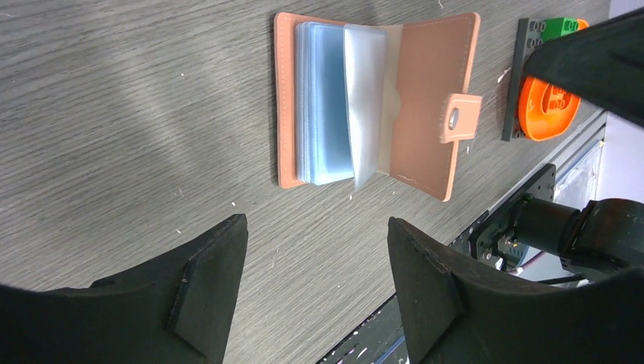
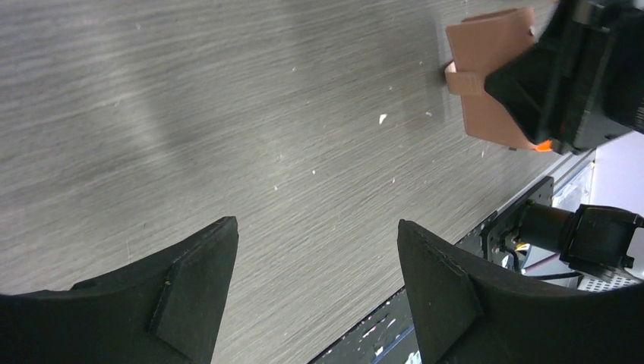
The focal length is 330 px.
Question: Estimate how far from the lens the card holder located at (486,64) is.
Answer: Around 26.0 cm

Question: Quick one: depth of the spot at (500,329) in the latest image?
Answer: Around 6.4 cm

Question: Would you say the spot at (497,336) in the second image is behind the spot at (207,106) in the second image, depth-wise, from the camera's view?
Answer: Nope

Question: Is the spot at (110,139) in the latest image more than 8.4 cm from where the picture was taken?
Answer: Yep

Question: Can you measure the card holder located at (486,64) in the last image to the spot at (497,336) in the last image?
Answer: Around 25.0 cm

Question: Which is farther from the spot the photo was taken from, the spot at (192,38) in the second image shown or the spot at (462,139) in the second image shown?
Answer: The spot at (462,139) in the second image shown

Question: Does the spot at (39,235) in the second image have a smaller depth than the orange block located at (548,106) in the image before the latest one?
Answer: Yep

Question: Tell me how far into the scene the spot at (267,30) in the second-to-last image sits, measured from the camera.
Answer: Around 18.8 cm

